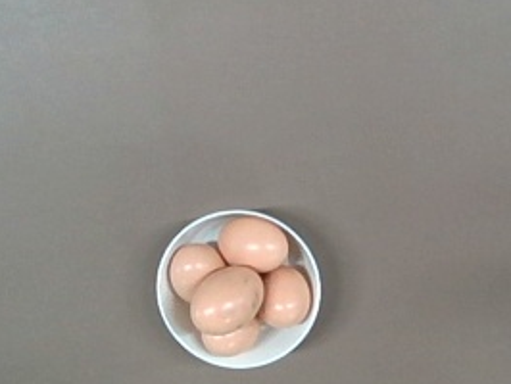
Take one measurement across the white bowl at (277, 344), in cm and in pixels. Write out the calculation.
Physical span ≈ 12.0 cm
Edge pixels: (156, 288), (319, 288)
Apparent span = 319 - 156 = 163 px
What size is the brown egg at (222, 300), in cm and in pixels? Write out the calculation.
Physical span ≈ 5.3 cm
Edge pixels: (192, 316), (261, 282)
Apparent span = sqrt((261 - 192)^2 + (316 - 282)^2) = 77 px
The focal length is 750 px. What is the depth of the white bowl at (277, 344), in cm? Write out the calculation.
Distance = focal length * physical span / apparent span = 750 * 12.0 / 163 = 55.2 cm
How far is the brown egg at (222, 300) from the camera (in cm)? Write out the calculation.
Distance = focal length * physical span / apparent span = 750 * 5.3 / 77 = 51.6 cm
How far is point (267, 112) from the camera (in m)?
0.566
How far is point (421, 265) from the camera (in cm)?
58.4
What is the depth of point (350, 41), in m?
0.556
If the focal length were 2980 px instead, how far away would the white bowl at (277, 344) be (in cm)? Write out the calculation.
Distance = focal length * physical span / apparent span = 2980 * 12.0 / 163 = 219.4 cm
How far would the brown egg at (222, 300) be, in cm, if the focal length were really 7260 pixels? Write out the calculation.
Distance = focal length * physical span / apparent span = 7260 * 5.3 / 77 = 499.7 cm
